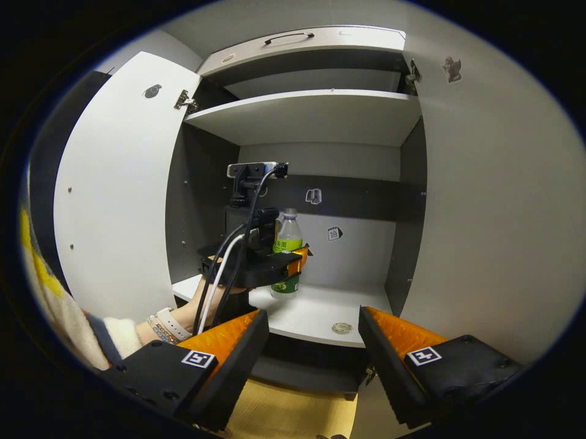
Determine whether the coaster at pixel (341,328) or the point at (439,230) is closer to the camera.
point at (439,230)
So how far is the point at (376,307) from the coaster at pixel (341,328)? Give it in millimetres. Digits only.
120
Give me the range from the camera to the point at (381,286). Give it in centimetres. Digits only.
46.7
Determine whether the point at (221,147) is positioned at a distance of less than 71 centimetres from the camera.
yes
